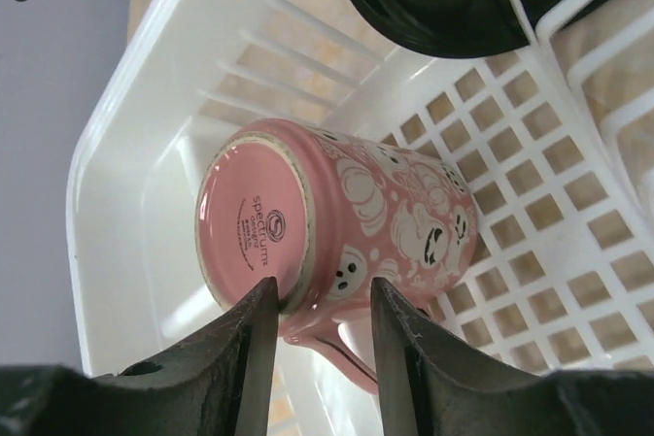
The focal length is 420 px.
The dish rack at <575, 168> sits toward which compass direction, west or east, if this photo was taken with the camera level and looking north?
east
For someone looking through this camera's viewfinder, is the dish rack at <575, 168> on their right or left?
right
